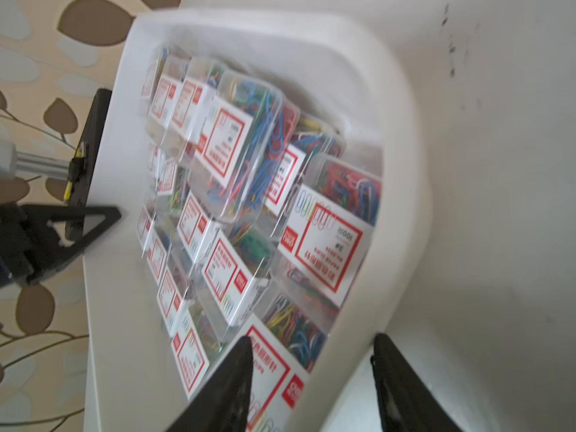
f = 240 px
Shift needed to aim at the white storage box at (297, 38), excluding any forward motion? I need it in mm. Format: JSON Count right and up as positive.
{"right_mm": -7, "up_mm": 103}
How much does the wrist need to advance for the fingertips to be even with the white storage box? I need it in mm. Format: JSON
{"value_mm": 60}
